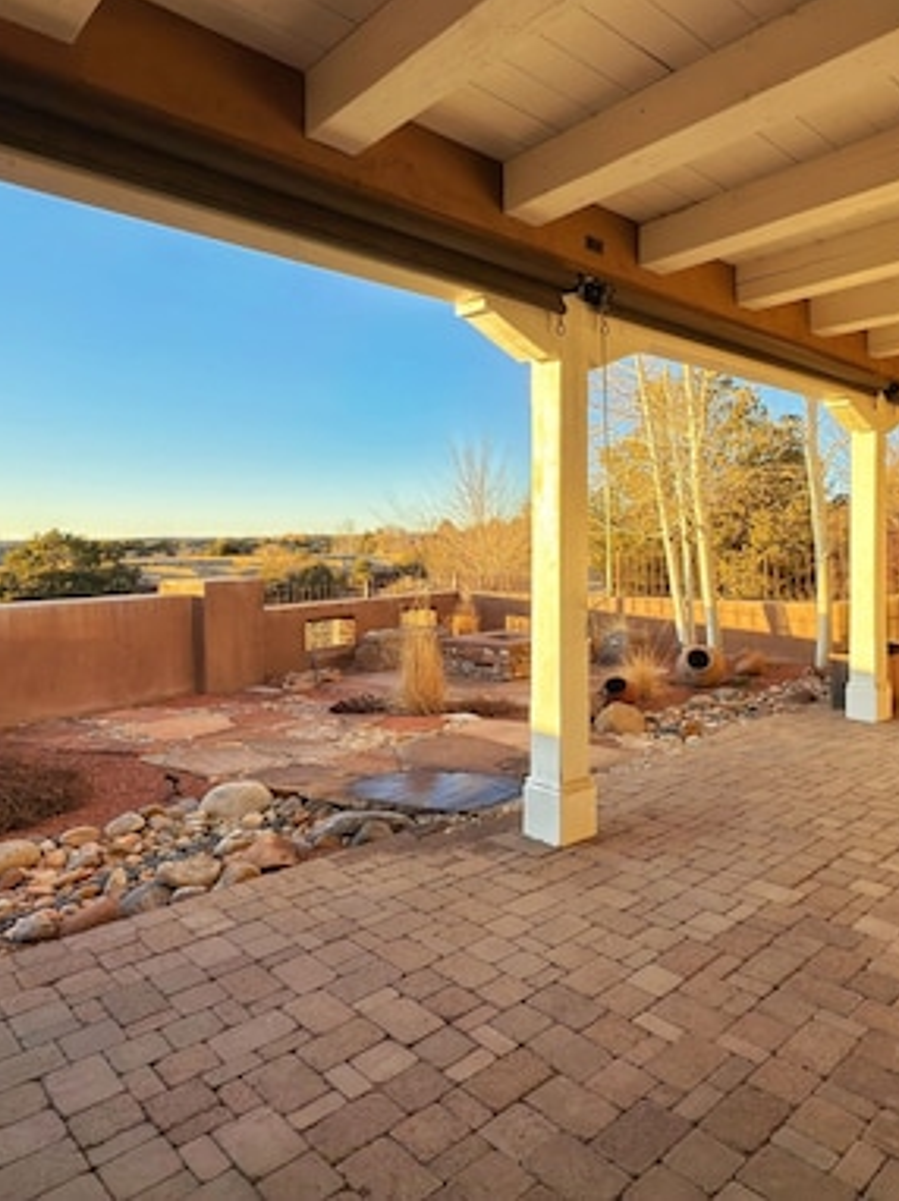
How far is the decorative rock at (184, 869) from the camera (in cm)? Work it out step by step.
Edges: (155, 872), (222, 870)
Real span ≈ 30.0 cm
Span in the image = sqrt((222 - 155)^2 + (872 - 870)^2) = 67 px
Focal length ≈ 770 px
Depth = focal length * real span / span in the image = 770 * 30.0 / 67 = 344.8 cm
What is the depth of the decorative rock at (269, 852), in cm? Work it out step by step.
Edges: (237, 856), (302, 856)
Real span ≈ 30.8 cm
Span in the image = 302 - 237 = 65 px
Depth = focal length * real span / span in the image = 770 * 30.8 / 65 = 364.9 cm
